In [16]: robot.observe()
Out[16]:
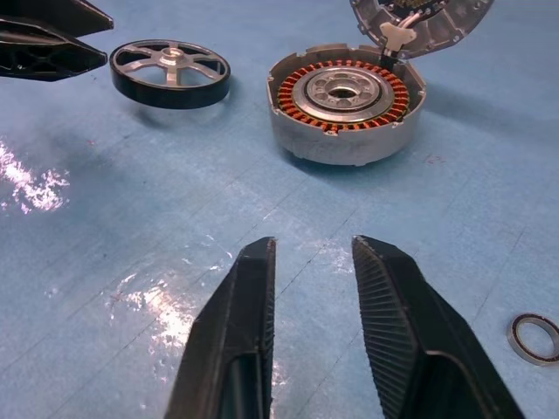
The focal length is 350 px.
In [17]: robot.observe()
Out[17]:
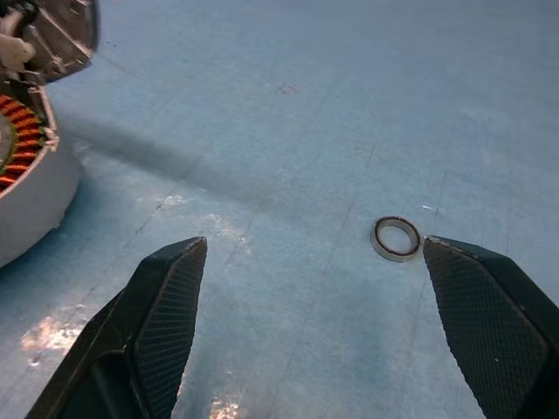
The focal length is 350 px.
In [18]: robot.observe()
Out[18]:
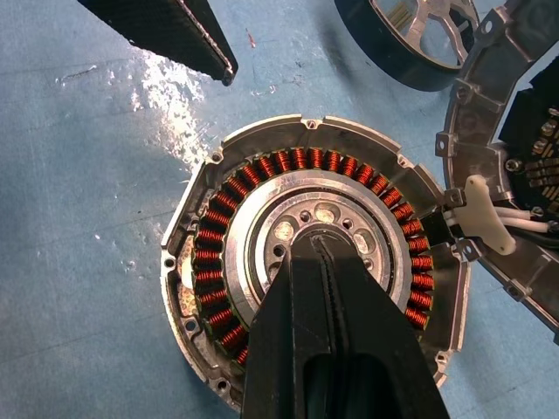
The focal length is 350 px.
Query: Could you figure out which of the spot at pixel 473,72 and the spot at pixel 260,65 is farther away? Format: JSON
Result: {"estimate": "spot at pixel 260,65"}
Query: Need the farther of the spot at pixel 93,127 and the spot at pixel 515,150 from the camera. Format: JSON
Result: {"estimate": "spot at pixel 93,127"}
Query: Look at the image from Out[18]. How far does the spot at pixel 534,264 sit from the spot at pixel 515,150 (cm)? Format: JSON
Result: {"estimate_cm": 3.2}
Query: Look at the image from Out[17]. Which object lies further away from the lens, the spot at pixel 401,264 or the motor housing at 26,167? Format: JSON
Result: {"estimate": "spot at pixel 401,264"}
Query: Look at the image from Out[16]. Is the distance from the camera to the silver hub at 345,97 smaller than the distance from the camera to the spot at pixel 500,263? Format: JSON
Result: {"estimate": false}
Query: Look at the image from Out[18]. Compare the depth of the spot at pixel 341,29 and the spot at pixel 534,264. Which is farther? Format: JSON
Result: {"estimate": "spot at pixel 341,29"}
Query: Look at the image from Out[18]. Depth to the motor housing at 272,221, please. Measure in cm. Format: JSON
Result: {"estimate_cm": 10.8}
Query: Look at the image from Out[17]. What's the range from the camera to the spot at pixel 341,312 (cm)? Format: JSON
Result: {"estimate_cm": 15.5}
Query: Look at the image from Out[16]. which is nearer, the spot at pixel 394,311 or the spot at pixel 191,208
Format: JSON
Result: {"estimate": "spot at pixel 394,311"}
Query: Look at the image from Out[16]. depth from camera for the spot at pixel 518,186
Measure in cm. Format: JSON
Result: {"estimate_cm": 21.0}
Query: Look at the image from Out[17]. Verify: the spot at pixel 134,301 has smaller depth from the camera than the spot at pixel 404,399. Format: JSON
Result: {"estimate": true}
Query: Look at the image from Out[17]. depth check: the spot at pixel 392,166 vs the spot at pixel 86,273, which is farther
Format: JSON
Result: {"estimate": "spot at pixel 392,166"}
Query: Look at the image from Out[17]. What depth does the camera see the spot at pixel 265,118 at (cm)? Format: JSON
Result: {"estimate_cm": 24.2}
